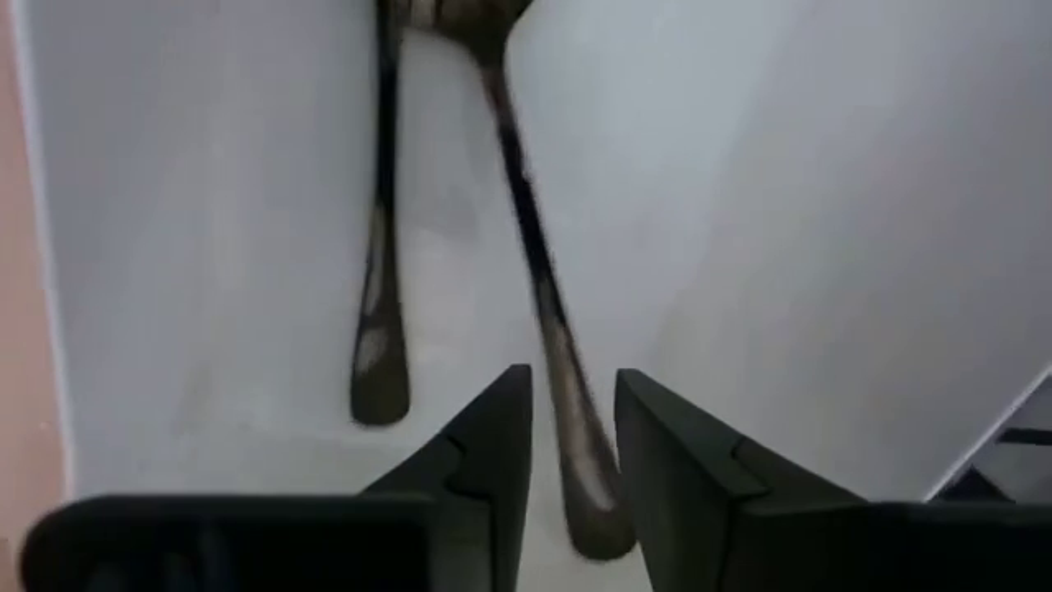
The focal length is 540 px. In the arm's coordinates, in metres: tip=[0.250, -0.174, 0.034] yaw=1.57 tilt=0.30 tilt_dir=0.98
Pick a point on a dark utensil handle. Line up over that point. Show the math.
Dark utensil handle: at (382, 367)
Spot straight below the gripper: (527, 292)
Offset right in the image ≈ -0.041 m
Offset up in the image ≈ -0.019 m
Image right, in the arm's axes = (cos(yaw), sin(yaw)) = (cos(1.57), sin(1.57)) = (0.001, 1.000)
Image up, in the arm's axes = (-sin(yaw), cos(yaw)) = (-1.000, 0.001)
Move = offset right × image right + offset up × image up = -0.041 × (0.001, 1.000) + (-0.019) × (-1.000, 0.001) = (0.019, -0.041) m
Target = tip + move = (0.250, -0.174) + (0.019, -0.041) = (0.269, -0.215) m
Distance to move = √(0.019² + (-0.041)²) = 0.045 m
Lined up before moving (within 0.02 m)? 0.045 ≥ 0.02, so no
